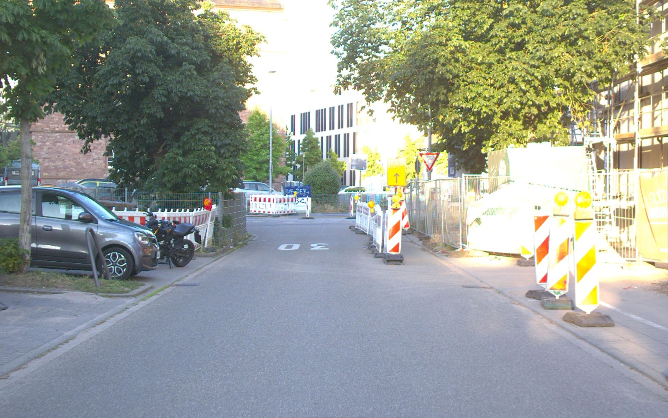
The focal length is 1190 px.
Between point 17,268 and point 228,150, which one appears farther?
point 228,150

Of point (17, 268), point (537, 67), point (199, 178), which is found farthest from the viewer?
point (199, 178)

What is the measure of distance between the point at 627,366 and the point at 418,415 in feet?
11.7

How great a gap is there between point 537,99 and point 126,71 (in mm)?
10723

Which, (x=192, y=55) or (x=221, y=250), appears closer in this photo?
(x=221, y=250)

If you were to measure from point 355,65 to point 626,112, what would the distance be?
514 inches

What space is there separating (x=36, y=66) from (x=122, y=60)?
13.5 m

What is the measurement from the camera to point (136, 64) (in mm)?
31020

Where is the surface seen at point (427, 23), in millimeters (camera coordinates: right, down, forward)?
(2674, -5028, 33373)

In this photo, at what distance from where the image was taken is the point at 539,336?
1347 centimetres

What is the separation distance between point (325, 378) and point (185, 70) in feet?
80.0

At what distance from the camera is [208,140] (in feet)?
107

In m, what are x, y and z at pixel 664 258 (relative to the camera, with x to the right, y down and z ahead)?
(6.53, 1.06, 23.43)

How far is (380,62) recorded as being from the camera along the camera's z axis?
3302cm

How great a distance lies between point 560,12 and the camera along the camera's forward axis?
3032 centimetres

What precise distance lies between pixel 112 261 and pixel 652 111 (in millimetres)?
23271

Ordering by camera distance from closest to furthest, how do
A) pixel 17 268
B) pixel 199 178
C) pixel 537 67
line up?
pixel 17 268 → pixel 537 67 → pixel 199 178

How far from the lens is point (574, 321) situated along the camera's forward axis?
47.9 ft

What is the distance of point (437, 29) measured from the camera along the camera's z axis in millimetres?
30079

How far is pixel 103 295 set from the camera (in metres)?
17.3

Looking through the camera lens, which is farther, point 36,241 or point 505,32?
point 505,32

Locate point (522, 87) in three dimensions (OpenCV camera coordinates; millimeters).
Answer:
(4862, -2965, 30479)

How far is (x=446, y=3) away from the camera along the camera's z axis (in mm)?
31536
